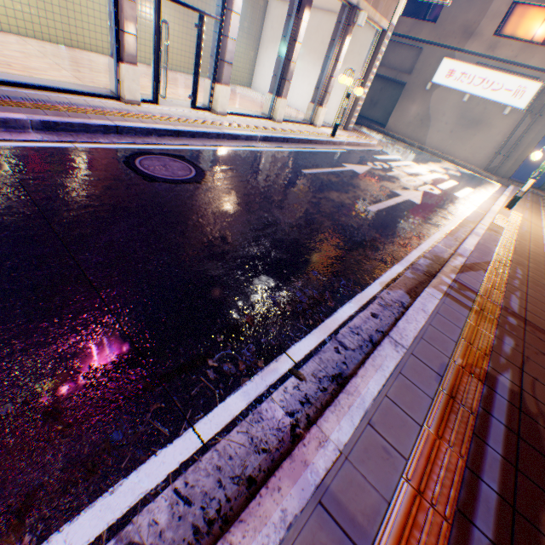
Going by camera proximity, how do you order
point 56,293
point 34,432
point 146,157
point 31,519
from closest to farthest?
point 31,519, point 34,432, point 56,293, point 146,157

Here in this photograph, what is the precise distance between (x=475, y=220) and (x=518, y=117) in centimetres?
1524

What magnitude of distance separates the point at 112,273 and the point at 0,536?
1929mm

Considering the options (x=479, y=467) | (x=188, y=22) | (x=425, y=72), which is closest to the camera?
(x=479, y=467)

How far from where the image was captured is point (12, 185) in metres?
3.39

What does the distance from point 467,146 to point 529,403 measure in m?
22.7

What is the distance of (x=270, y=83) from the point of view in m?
16.8

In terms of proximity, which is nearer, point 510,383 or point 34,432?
point 34,432

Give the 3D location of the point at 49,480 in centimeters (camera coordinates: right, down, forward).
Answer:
(-121, 114, 149)

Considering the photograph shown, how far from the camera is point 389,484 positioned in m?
1.75

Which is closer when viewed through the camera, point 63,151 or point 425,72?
point 63,151

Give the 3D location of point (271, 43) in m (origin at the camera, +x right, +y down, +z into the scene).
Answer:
(-0.08, -13.46, 16.05)

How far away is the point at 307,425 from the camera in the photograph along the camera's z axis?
2.09 meters

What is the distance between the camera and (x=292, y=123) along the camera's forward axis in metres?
11.8

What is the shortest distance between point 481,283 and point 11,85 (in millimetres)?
9581

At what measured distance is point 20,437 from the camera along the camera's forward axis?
159cm

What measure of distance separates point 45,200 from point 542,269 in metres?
9.13

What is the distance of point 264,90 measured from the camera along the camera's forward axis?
681 inches

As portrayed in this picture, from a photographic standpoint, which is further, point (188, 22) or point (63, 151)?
point (188, 22)

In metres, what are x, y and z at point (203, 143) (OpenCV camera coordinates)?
(-1.71, -3.23, 6.82)

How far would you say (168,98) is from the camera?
8.80 meters

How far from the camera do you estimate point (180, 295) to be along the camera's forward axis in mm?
2777

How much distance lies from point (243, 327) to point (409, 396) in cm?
158
